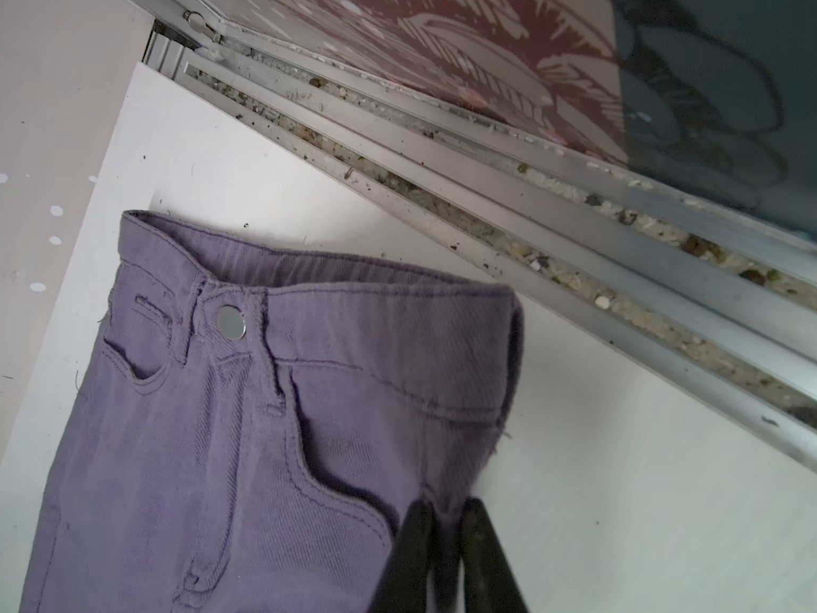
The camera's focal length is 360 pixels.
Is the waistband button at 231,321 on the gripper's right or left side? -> Left.
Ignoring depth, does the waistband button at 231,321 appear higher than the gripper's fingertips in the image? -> Yep.
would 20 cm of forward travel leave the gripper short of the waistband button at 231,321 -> Nope.
